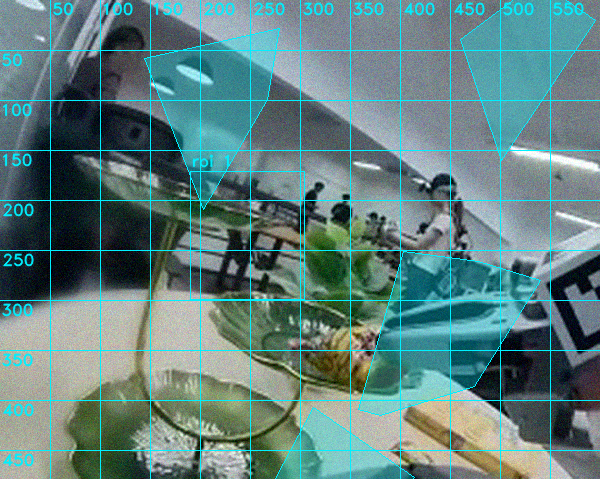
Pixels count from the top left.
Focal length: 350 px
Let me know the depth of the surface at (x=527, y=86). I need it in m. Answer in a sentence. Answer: The camera is 3.67 m from the surface at (x=527, y=86).
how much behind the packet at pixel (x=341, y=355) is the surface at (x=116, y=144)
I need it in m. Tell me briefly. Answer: Close to 0.70 m.
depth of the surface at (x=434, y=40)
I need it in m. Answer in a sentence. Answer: It's roughly 3.84 m from the lens.
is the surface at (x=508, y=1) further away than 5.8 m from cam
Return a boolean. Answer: false
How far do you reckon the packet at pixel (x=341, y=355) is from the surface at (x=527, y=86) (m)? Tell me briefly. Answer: roughly 4.82 m
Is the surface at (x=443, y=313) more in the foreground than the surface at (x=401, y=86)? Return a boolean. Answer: true
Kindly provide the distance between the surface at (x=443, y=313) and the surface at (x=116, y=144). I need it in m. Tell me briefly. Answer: Straight line: 0.98 m.
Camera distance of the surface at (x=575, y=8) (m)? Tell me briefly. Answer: Looks like 2.31 m.
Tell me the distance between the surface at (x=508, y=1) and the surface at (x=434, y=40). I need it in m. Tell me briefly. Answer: Just about 1.15 m.
